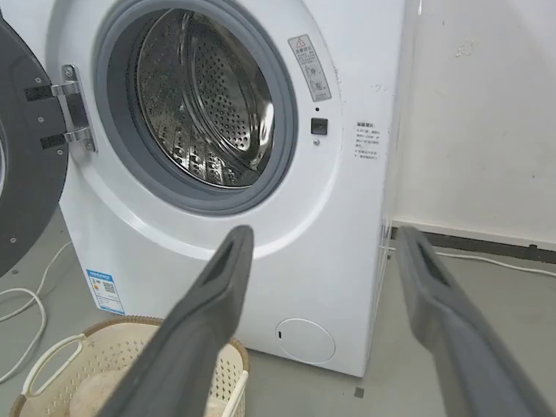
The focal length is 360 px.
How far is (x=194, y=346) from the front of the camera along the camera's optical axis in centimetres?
7.8

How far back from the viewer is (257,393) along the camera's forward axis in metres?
0.668

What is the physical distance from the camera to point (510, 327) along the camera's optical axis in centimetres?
76.2

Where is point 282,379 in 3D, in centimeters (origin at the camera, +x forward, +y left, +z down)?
(69.4, -0.9, 32.8)

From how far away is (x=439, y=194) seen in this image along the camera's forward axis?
0.988 metres

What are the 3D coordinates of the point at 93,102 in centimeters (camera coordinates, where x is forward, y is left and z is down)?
(61.3, 29.5, -17.1)

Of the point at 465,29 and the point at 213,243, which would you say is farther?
the point at 465,29

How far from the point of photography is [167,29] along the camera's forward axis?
0.620m

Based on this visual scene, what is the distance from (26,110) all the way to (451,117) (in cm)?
87.8

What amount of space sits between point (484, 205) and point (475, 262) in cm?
16.7

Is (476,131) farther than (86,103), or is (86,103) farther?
(476,131)

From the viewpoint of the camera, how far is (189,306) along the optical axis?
0.284 ft

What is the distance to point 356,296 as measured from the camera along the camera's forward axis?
1.849 feet

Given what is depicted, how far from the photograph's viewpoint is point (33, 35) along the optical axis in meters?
0.582

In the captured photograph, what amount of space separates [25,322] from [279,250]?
2.230ft

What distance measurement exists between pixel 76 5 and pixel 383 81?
0.459 metres

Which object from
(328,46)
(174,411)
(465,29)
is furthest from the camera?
(465,29)

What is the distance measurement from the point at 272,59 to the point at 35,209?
44.6cm

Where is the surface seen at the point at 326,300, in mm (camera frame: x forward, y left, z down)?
(591, -80, 152)

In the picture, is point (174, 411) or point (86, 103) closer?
point (174, 411)

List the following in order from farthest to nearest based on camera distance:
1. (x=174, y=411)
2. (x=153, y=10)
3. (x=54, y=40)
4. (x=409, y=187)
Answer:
(x=409, y=187)
(x=54, y=40)
(x=153, y=10)
(x=174, y=411)

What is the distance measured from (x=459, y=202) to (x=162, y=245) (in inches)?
30.77

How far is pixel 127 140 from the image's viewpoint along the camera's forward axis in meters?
0.634
